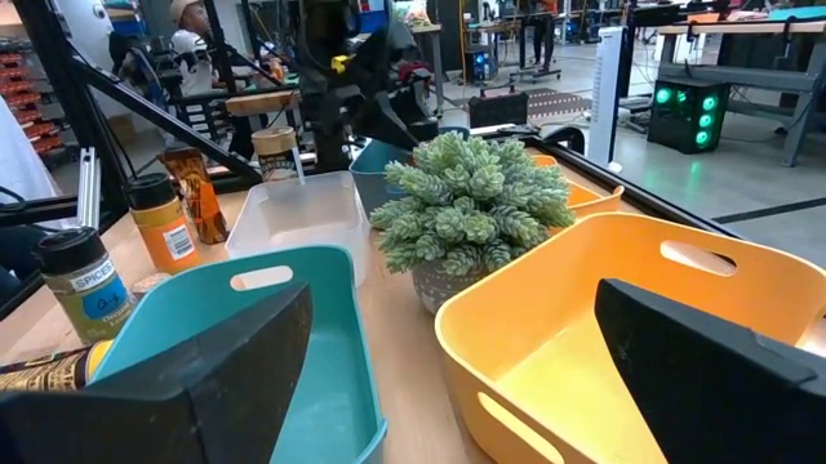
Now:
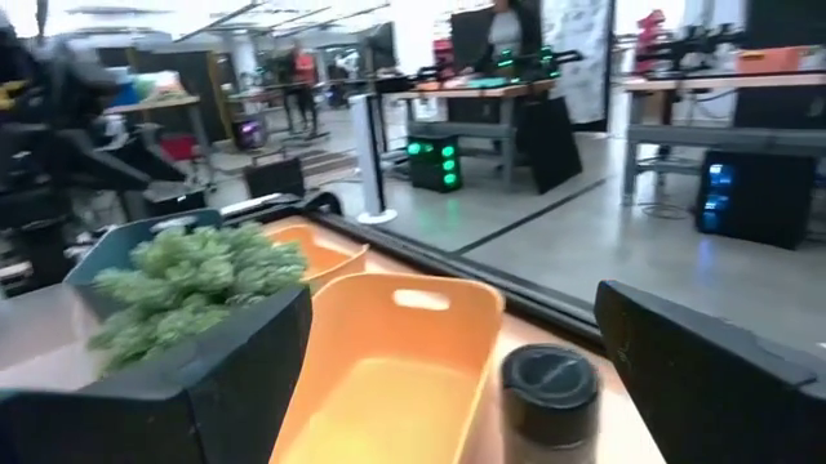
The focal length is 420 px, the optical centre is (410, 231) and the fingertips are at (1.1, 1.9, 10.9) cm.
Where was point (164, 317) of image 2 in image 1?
[440, 211]
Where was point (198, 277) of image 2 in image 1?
[473, 181]
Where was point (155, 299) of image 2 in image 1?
[433, 193]
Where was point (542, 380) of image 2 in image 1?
out of view
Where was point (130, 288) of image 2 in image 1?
[414, 179]
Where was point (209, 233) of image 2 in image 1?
[481, 143]
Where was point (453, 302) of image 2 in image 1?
[744, 269]
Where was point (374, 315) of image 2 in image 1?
[634, 261]
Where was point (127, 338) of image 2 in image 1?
[406, 222]
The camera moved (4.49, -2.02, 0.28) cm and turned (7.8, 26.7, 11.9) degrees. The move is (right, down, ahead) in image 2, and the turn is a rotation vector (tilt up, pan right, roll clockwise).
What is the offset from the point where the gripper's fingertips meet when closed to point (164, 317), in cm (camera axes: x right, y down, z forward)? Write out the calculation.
Same point in image 1: (440, 211)
Lens distortion: small
Without the rotation = (440, 211) rotated by (-7.8, -26.7, -11.9) degrees = (237, 285)
Shift in x = 237 - 164 = 73 px
Pixels from centre = 237 - 410 = -173 px
Depth = (focal length * move right - pixels from centre * move ahead) / shift = (420 * 4.49 - (-173) * 0.28) / 73 = (1885.8 - (-48.44)) / 73 = 1934.24 / 73 = 26.5 cm
Right of the camera: about -15.7 cm
Down from the camera: about 5.5 cm
From the fingertips = (right, down, depth) - fingertips = (-15.7, 5.5, 26.5) - (1.1, 1.9, 10.9) = (-16.8, 3.6, 15.6) cm
If I closed now, would that point be between the fingertips? no
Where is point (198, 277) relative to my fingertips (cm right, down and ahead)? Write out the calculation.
Same point in image 1: (473, 181)
Lens distortion: small
Without the rotation = (473, 181) rotated by (-7.8, -26.7, -11.9) degrees = (267, 247)
Shift in x = 267 - 198 = 69 px
Pixels from centre = 267 - 410 = -143 px
Depth = (focal length * move right - pixels from centre * move ahead) / shift = (420 * 4.49 - (-143) * 0.28) / 69 = (1885.8 - (-40.04)) / 69 = 1925.84 / 69 = 27.9 cm
Right of the camera: about -14.2 cm
Down from the camera: about 3.1 cm
From the fingertips = (right, down, depth) - fingertips = (-14.2, 3.1, 27.9) - (1.1, 1.9, 10.9) = (-15.3, 1.2, 17.0) cm
If I closed now, would that point be between the fingertips? no
